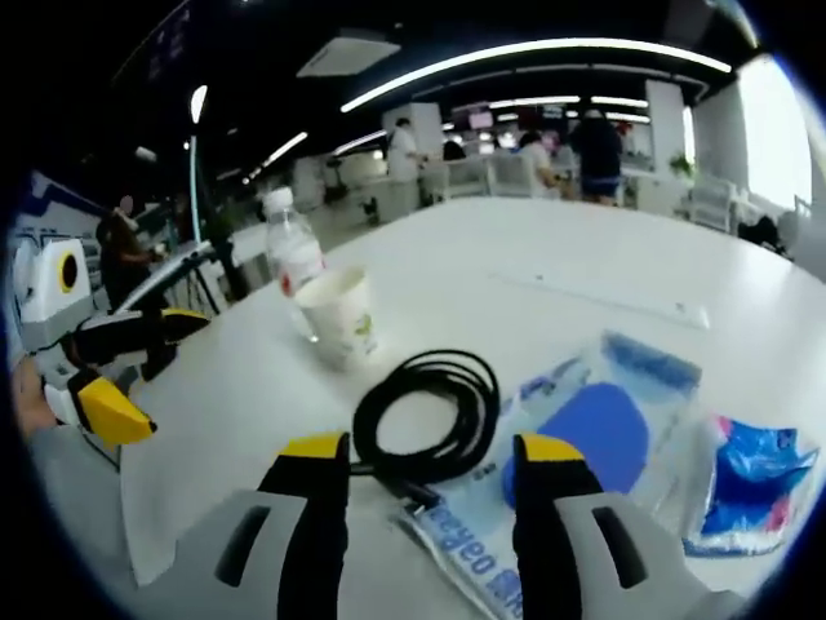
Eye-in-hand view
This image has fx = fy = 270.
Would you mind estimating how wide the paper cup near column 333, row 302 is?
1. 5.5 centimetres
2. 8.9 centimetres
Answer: 1.
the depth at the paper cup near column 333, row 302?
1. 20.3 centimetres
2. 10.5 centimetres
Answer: 1.
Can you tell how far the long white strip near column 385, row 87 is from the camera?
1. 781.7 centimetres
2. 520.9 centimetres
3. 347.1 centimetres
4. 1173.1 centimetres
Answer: 3.
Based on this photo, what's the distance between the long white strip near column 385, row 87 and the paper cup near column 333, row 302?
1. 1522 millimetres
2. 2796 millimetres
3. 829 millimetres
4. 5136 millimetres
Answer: 4.
